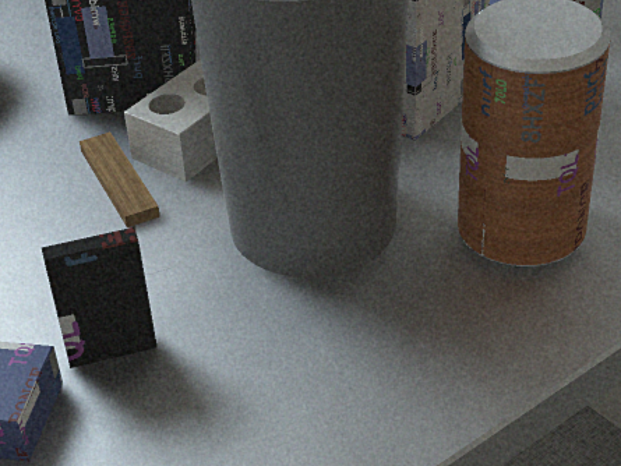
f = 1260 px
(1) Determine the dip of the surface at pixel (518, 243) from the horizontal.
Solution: 90°
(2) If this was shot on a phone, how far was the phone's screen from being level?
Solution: 51°
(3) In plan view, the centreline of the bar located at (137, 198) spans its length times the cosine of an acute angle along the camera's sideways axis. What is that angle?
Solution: 64°
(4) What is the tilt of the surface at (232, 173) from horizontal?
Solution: 87°
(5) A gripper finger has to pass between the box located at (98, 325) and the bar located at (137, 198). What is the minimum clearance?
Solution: 8.8 cm
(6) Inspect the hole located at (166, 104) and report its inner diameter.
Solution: 2.1 cm
